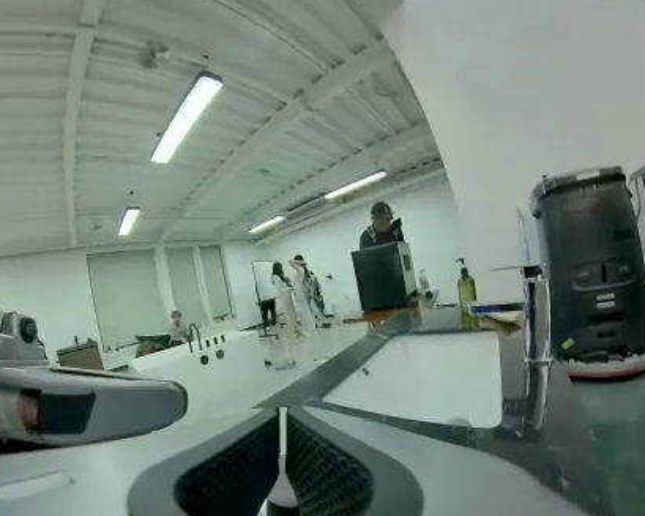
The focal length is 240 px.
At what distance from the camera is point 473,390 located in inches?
13.64

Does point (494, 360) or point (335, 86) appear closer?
point (494, 360)

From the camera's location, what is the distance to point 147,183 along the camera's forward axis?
2947 millimetres

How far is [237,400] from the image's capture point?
2.347 metres

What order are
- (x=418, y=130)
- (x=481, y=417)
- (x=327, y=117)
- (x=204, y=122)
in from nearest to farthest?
(x=481, y=417), (x=204, y=122), (x=327, y=117), (x=418, y=130)

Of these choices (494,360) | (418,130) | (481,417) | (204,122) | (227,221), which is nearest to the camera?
(481,417)

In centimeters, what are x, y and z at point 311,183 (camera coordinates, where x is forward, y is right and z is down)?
(449.3, -19.1, -140.5)

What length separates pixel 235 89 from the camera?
6.661 feet

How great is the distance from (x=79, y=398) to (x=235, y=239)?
4887 mm

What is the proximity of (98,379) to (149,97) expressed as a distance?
2651mm

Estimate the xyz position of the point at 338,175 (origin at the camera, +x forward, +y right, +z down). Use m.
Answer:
(4.261, 0.296, -1.467)

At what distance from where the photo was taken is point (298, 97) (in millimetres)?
2378

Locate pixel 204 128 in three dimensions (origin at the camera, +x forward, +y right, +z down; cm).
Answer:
(241.4, -129.7, -152.8)

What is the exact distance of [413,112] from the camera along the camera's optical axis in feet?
10.273

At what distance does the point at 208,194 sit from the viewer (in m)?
3.630

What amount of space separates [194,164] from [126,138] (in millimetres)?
1068

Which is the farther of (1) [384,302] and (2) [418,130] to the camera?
(2) [418,130]

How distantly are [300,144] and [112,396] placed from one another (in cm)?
371.4

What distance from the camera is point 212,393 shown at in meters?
2.178

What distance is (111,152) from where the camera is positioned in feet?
6.709

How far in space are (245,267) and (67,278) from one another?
355.1 cm

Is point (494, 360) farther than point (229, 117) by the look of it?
No

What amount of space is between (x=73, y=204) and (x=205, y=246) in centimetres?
246.8
